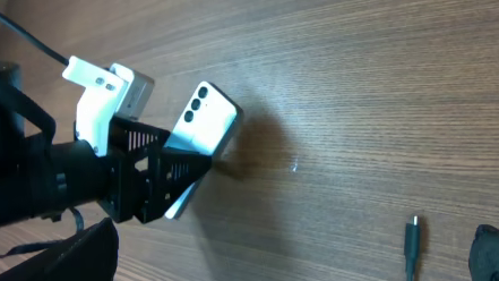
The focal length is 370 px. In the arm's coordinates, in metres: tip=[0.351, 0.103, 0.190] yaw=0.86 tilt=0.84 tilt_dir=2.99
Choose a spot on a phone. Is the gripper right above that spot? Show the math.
Phone: at (211, 116)
Spot straight below the gripper: (436, 218)
Gap right in the picture ≈ -0.191 m
Gap up in the picture ≈ 0.090 m
Picture right, in the arm's axes = (cos(yaw), sin(yaw)) = (cos(0.86), sin(0.86)) = (0.652, 0.758)
Picture up, in the arm's axes = (-sin(yaw), cos(yaw)) = (-0.758, 0.652)
Move = gap right × picture right + gap up × picture up = -0.191 × (0.652, 0.758) + 0.090 × (-0.758, 0.652) = (-0.193, -0.086) m
Goal = tip + move = (0.351, 0.103) + (-0.193, -0.086) = (0.158, 0.017) m
Distance to move = √((-0.193)² + (-0.086)²) = 0.211 m
Lined up (within 0.02 m)? 0.211 ≥ 0.02, so no
